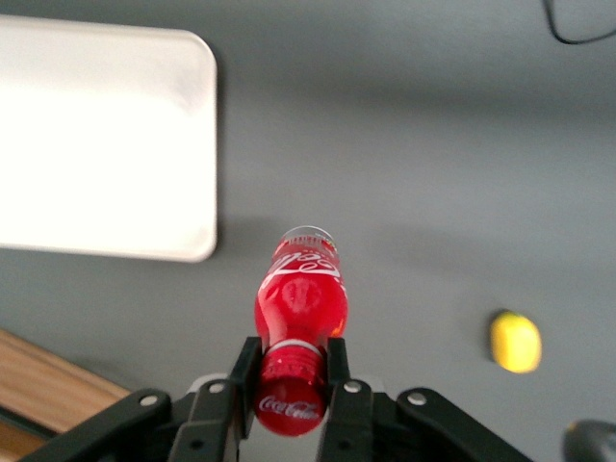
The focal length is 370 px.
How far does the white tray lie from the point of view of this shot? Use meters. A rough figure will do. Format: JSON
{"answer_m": 0.44}
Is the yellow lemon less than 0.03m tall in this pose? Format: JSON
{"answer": false}
